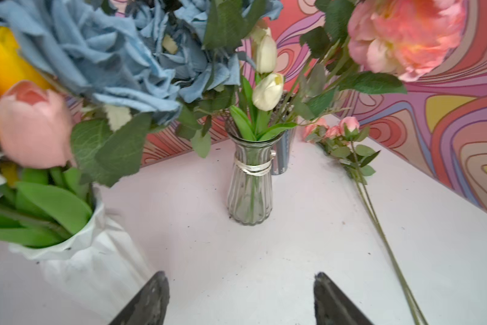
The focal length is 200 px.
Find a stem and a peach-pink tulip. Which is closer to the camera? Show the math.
Stem: at (26, 220), depth: about 14.2 cm
Peach-pink tulip: at (33, 115), depth: about 10.0 cm
Depths: 10.0 < 14.2
Answer: peach-pink tulip
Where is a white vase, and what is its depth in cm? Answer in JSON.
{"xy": [97, 267], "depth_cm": 17.9}
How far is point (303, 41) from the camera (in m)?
0.247
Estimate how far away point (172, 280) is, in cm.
36.6
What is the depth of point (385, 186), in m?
0.521
